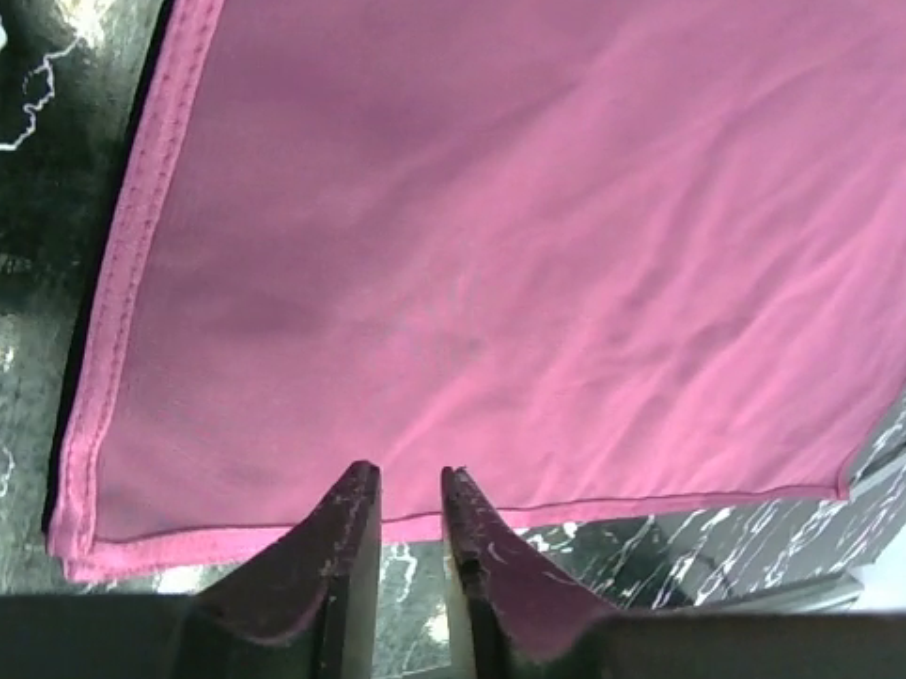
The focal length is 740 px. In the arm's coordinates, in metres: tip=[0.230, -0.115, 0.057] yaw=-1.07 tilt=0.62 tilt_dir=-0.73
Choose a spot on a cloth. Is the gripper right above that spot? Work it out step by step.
Cloth: pixel (602, 217)
Spot straight below the gripper: (304, 356)
Error right in the image ~ 0.097 m
Error up in the image ~ 0.014 m
Image right, in the arm's axes = (cos(yaw), sin(yaw)) = (cos(-1.07), sin(-1.07)) = (0.480, -0.877)
Image up, in the arm's axes = (-sin(yaw), cos(yaw)) = (0.877, 0.480)
Move = error right * image right + error up * image up = 0.097 * (0.480, -0.877) + 0.014 * (0.877, 0.480) = (0.059, -0.078) m
Goal = tip + move = (0.230, -0.115) + (0.059, -0.078) = (0.289, -0.193) m
Length of the move = sqrt(0.059**2 + (-0.078)**2) = 0.098 m
Lined up (within 0.02 m)? 0.098 >= 0.02, so no
